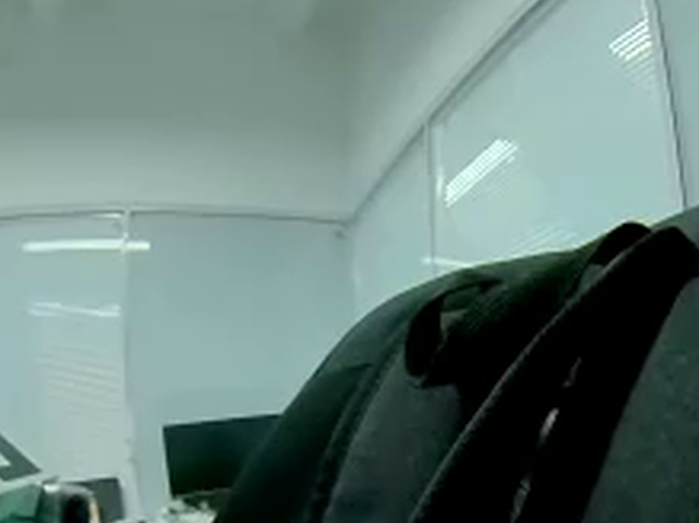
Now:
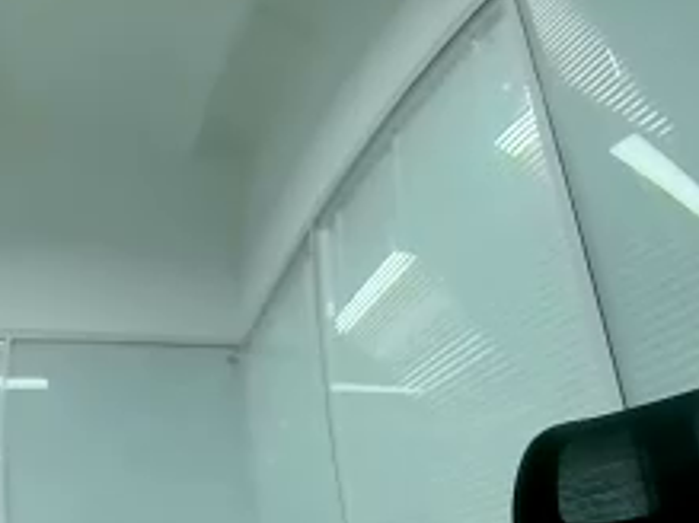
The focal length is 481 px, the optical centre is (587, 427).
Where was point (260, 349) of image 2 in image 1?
[367, 226]
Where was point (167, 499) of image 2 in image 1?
[274, 358]
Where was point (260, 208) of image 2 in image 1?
[369, 91]
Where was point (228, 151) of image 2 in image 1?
[335, 28]
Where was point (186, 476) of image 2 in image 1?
[292, 339]
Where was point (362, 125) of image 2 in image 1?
[482, 32]
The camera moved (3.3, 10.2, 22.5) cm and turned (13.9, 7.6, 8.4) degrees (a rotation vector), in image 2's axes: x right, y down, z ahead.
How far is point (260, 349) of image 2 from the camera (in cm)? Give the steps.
In image 1: (367, 226)
Lens distortion: too large to triangulate
Depth ≈ 228.6 cm
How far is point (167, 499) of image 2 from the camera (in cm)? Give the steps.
In image 1: (274, 358)
Lens distortion: too large to triangulate
Depth ≈ 204.4 cm
